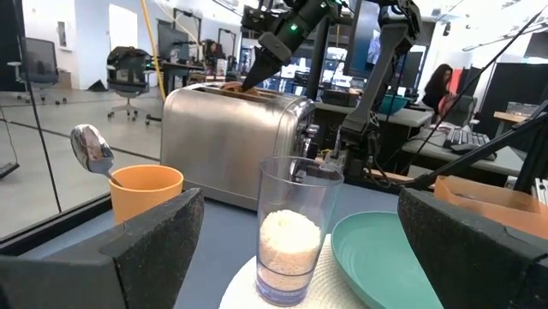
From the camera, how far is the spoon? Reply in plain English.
The camera is 284 millimetres from the spoon.

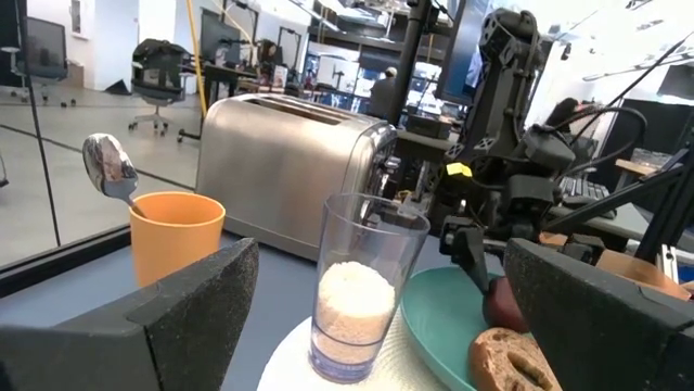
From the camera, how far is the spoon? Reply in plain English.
The camera is 277 millimetres from the spoon.

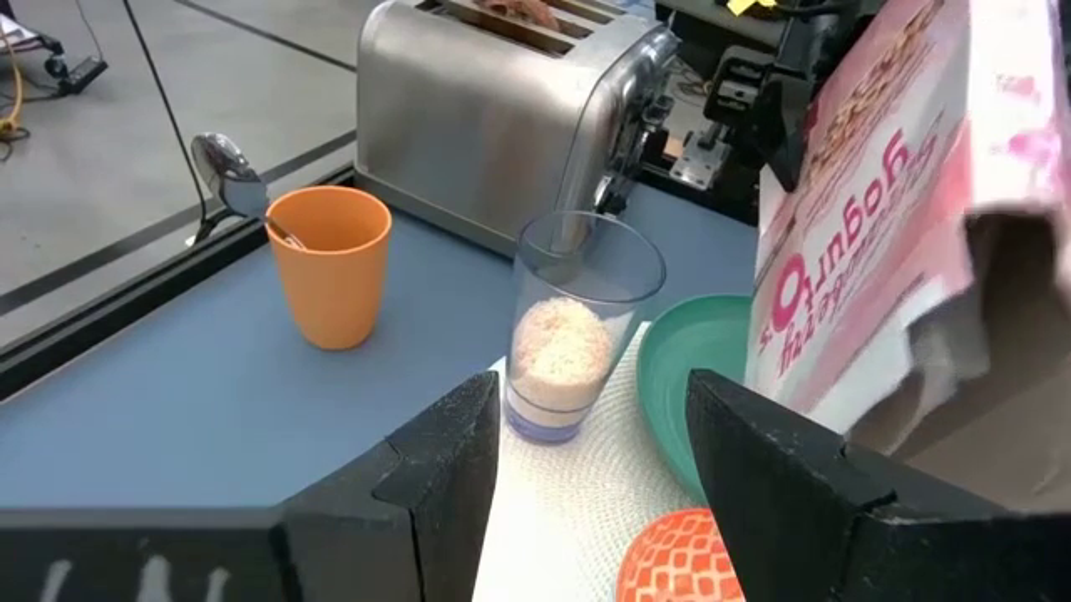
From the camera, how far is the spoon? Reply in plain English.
The camera is 312 millimetres from the spoon.

